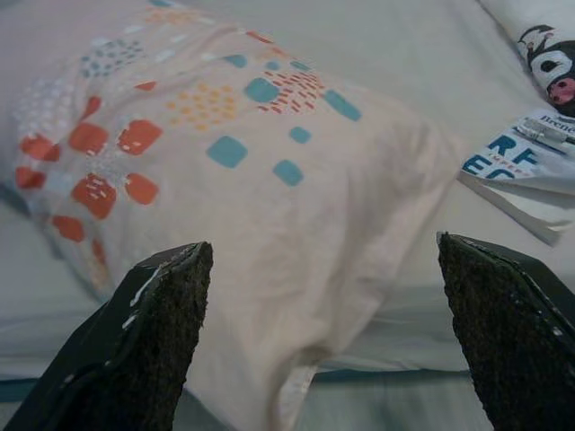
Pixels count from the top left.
straight-line distance pixel (41, 250) to pixel (7, 346) (cm) = 11
pixel (41, 250) depth (from camera) (cm) = 43
pixel (453, 20) camera distance (cm) = 70
shallower of pixel (7, 346) and pixel (48, 180) = pixel (48, 180)
pixel (350, 308) distance from viewpoint (cm) = 34
est. distance pixel (453, 20) to pixel (310, 245) (cm) = 65
pixel (23, 45) camera depth (cm) = 38
pixel (23, 45) / pixel (350, 308) distance (cm) = 43
